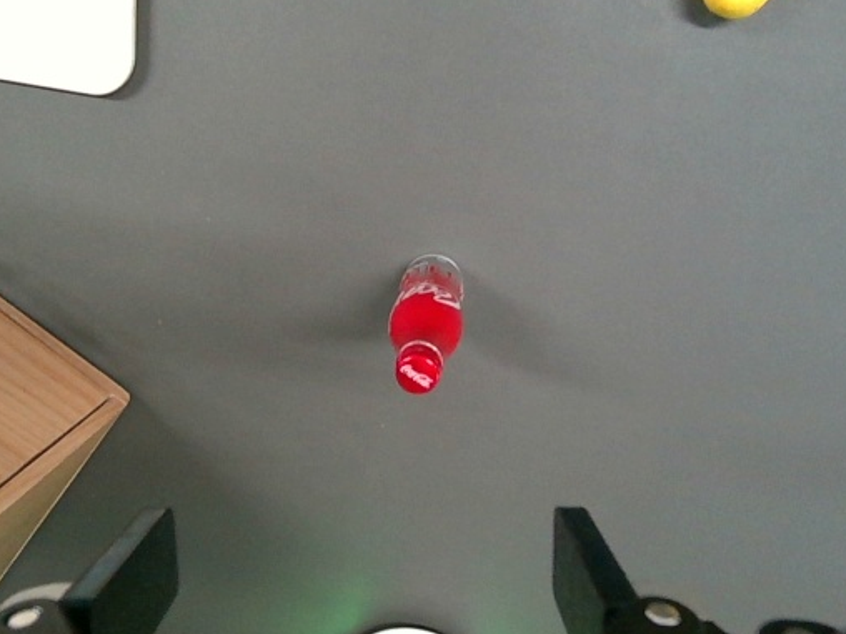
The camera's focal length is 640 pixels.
the bottle offset from fingertips along pointing direction	10.5 inches
in-plane offset from the gripper axis to the bottle	1.0 inches right and 0.3 inches up
